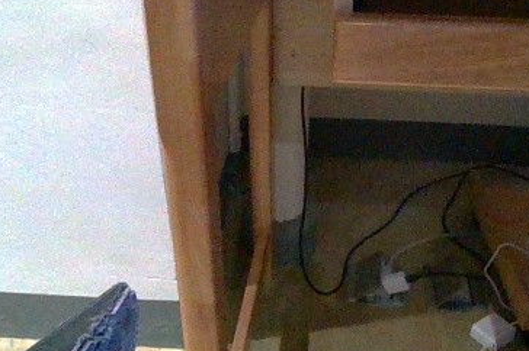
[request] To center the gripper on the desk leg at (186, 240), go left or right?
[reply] Left
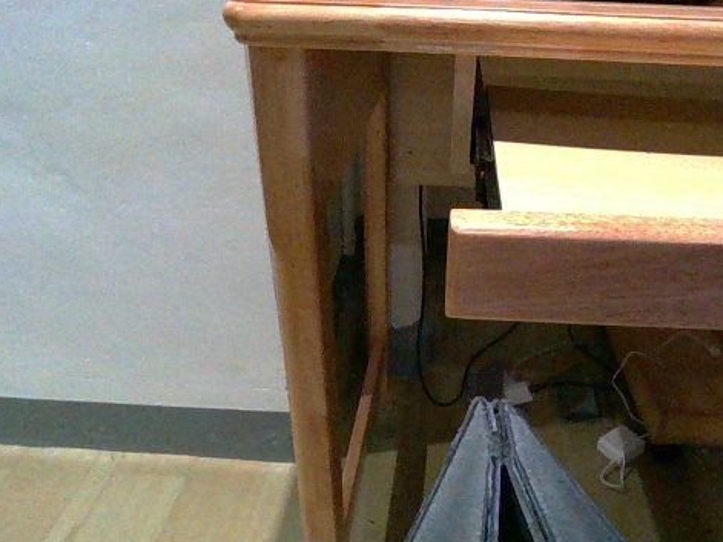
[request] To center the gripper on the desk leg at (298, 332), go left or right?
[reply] Left
